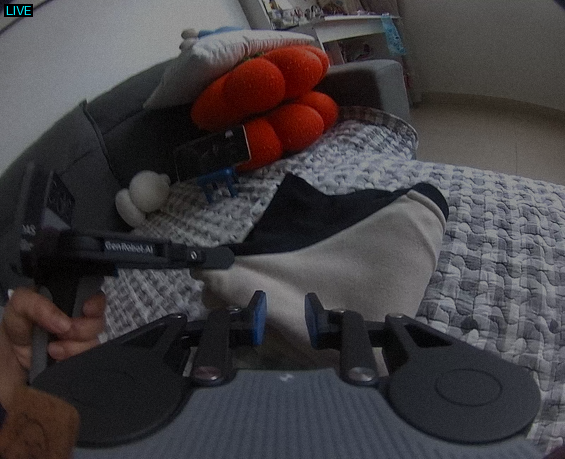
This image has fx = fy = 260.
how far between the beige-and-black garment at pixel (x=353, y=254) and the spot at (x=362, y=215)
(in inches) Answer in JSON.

{"result_in": 1.8}

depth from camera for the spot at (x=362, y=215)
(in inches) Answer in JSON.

{"result_in": 9.4}

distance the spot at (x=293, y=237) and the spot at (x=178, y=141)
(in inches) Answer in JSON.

{"result_in": 25.9}

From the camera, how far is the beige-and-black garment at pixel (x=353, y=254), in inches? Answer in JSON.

{"result_in": 8.4}

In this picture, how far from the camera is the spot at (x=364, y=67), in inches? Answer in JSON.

{"result_in": 21.6}

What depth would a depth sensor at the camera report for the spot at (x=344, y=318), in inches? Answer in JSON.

{"result_in": 3.6}

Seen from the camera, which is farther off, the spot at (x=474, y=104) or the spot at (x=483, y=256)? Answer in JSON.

{"result": "spot at (x=474, y=104)"}

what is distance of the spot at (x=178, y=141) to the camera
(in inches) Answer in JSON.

{"result_in": 29.1}

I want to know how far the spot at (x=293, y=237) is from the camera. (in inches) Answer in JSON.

{"result_in": 10.2}

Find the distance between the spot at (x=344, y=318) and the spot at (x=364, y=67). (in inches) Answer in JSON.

{"result_in": 26.4}

